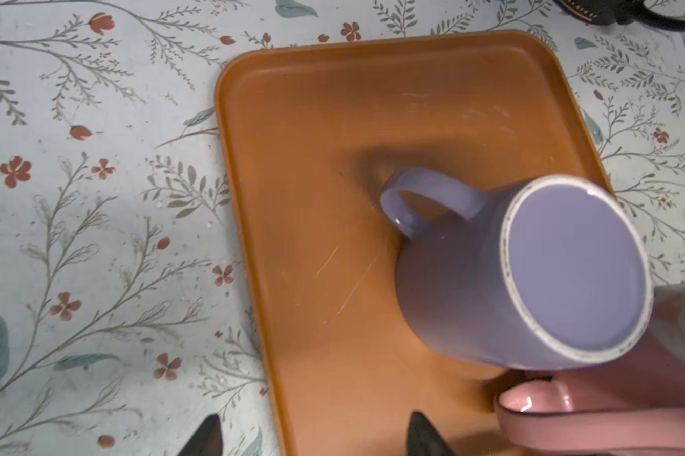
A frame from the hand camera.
Q: If each object's y is its pixel distance from the top edge of the image, which is nearer zero, the black mug at 608,0 or the purple mug at 523,279?
a. the black mug
b. the purple mug
A: a.
Q: If two balls were rolled at equal speed straight from the camera, one to the purple mug at 523,279 and one to the black mug at 608,0, which object would be hit later, the purple mug at 523,279 or the black mug at 608,0?
a. the purple mug
b. the black mug
A: b.
Q: Which way should the camera pan to bring the black mug at 608,0 to the middle of the frame: right or left?
a. left
b. right
A: b.
